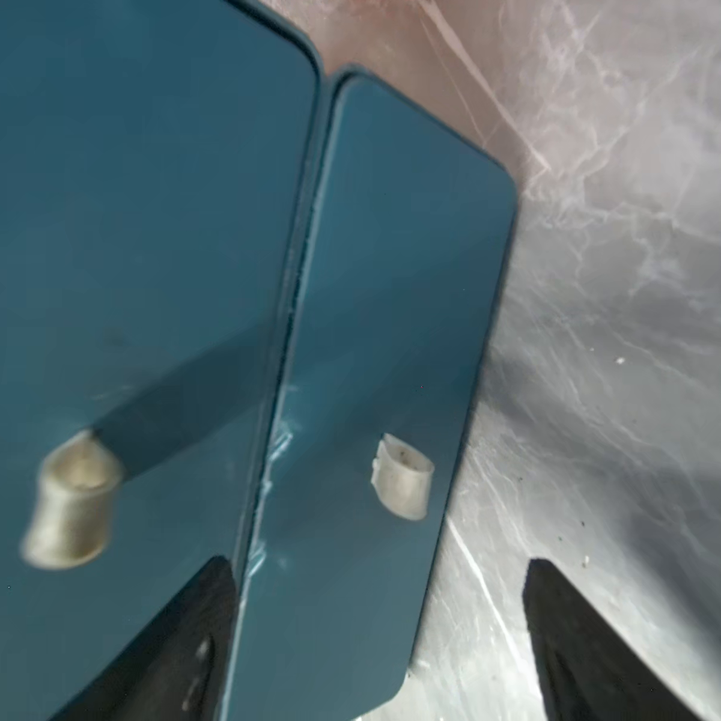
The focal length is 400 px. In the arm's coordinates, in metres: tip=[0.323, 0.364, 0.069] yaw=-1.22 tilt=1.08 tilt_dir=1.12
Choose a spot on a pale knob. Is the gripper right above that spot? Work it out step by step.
Pale knob: at (402, 477)
Going straight down, the gripper lands at: (520, 550)
Gap right in the image ≈ -0.004 m
Gap up in the image ≈ 0.022 m
Image right, in the arm's axes = (cos(yaw), sin(yaw)) = (cos(-1.22), sin(-1.22)) = (0.344, -0.939)
Image up, in the arm's axes = (-sin(yaw), cos(yaw)) = (0.939, 0.344)
Move = gap right · image right + gap up · image up = -0.004 · (0.344, -0.939) + 0.022 · (0.939, 0.344) = (0.019, 0.011) m
New position = tip + move = (0.323, 0.364) + (0.019, 0.011) = (0.342, 0.375) m
Distance to move = √(0.019² + 0.011²) = 0.022 m
Lined up (within 0.02 m)? 0.022 ≥ 0.02, so no
